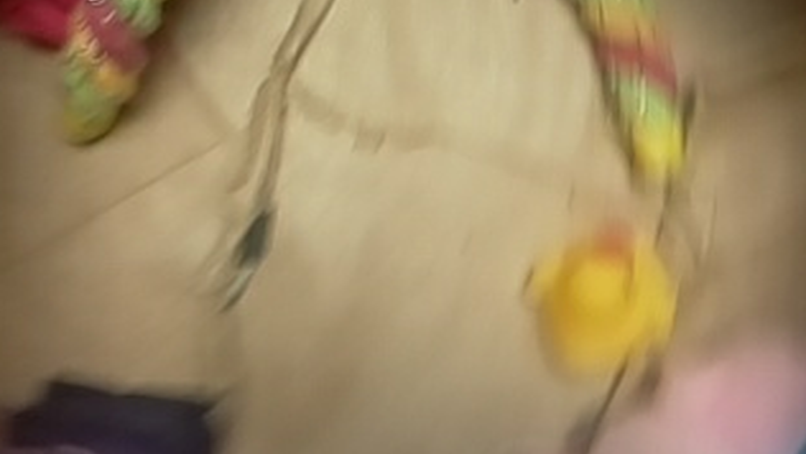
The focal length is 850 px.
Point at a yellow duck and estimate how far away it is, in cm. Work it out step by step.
Pixel: (605, 294)
Endpoints: (542, 330), (667, 272)
Size in pixels = √((667 - 542)² + (330 - 272)²) = 138 px
Actual size ≈ 3.5 cm
Depth = focal length × actual size / size in pixels = 850 × 3.5 / 138 = 21.6 cm
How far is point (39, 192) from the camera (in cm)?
21.2
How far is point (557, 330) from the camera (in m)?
0.214
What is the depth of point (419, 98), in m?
0.224
